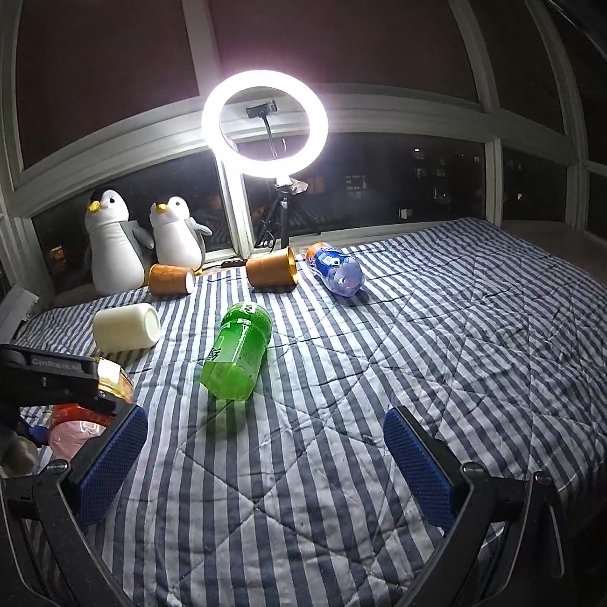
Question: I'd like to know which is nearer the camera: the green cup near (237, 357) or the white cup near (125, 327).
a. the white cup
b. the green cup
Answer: b. the green cup

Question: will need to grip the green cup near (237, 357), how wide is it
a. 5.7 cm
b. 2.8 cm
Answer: a. 5.7 cm

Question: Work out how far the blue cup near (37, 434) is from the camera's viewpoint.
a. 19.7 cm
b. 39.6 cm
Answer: a. 19.7 cm

